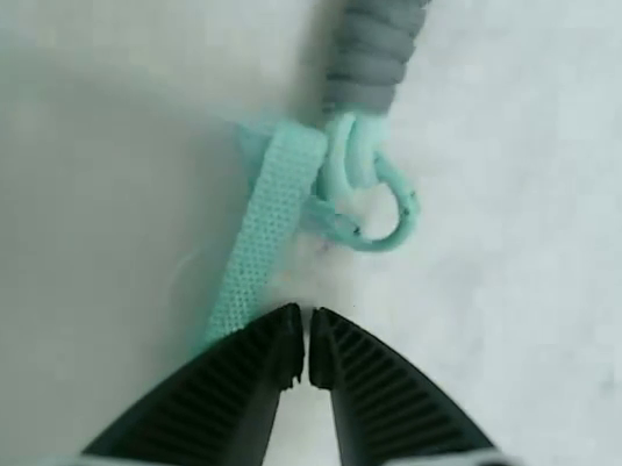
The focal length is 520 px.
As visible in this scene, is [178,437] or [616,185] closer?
[178,437]

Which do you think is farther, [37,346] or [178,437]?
[37,346]

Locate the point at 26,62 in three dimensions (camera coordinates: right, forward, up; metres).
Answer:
(-0.072, 0.136, 0.043)

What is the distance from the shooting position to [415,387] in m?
0.10

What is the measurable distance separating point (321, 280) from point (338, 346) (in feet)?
0.13

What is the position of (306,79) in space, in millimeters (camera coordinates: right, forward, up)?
(-1, 141, 41)

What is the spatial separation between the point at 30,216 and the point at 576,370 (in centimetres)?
17.0

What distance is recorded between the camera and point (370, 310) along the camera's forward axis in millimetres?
160

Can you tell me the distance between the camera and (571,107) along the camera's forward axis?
148 millimetres

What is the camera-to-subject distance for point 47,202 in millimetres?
144

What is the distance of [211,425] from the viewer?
0.10 meters

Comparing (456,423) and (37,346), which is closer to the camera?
(456,423)

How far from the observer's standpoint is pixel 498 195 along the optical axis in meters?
0.15

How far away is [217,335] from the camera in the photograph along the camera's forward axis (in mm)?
135

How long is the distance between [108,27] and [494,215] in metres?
0.12

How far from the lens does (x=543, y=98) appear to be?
5.79 inches

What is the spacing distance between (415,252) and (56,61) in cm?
11.0
